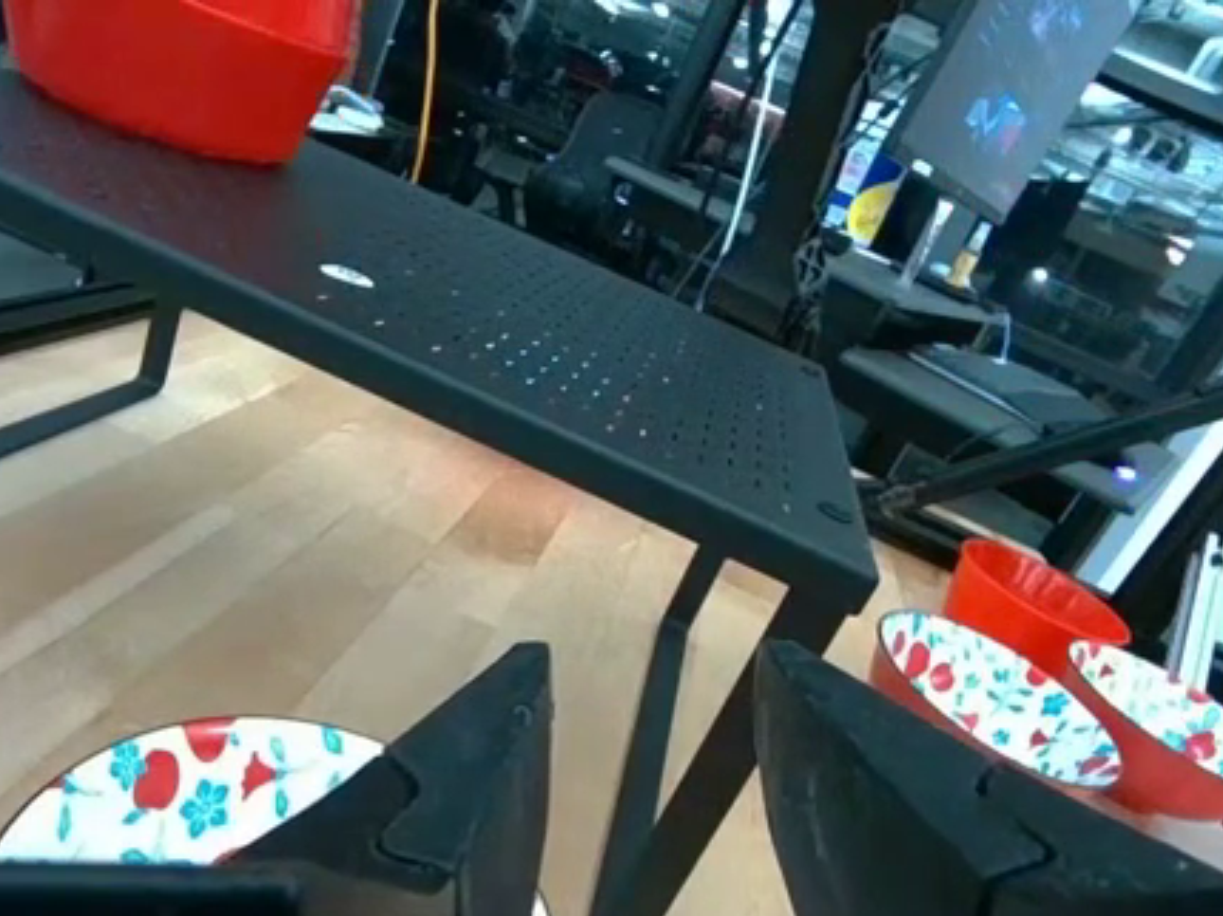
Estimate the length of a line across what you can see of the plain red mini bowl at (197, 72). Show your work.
Physical size ≈ 10.1 cm
Opposite edges: (32, 82), (334, 82)
Apparent size = 334 − 32 = 302 px
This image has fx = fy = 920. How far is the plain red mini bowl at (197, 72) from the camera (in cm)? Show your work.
Distance = focal length × physical size / apparent size = 920 × 10.1 / 302 = 30.8 cm
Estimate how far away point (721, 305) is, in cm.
68.0
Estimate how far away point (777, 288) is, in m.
0.658
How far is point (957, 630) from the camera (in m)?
0.479
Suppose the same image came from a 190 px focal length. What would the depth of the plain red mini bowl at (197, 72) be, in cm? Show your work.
Distance = focal length × physical size / apparent size = 190 × 10.1 / 302 = 6.4 cm
